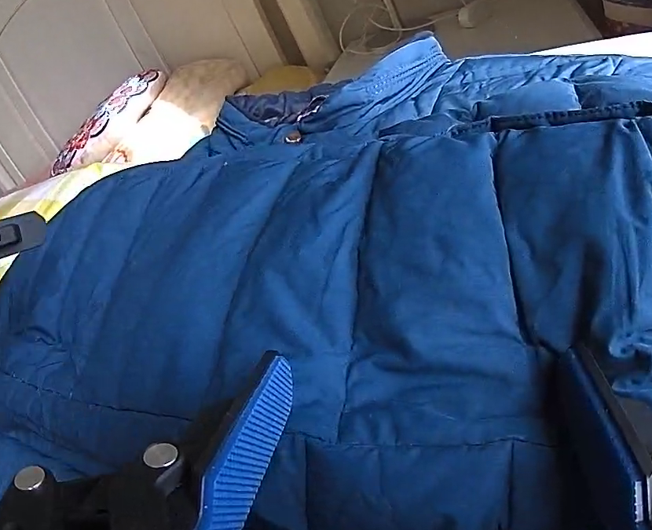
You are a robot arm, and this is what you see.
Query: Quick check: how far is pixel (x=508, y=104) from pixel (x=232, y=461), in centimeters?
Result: Somewhere around 17.6 cm.
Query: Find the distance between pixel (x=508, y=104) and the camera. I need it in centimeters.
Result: Looks like 18.8 cm.
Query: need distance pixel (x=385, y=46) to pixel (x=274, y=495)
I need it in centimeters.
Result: approx 89.8 cm
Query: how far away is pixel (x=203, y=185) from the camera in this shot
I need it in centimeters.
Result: 22.1 cm, roughly.
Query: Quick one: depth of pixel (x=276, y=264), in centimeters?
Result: 15.7 cm, roughly.
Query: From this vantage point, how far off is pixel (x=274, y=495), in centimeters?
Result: Estimated at 11.5 cm.
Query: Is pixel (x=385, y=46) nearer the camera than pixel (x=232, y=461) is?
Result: No.
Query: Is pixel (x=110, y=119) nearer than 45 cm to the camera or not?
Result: No.
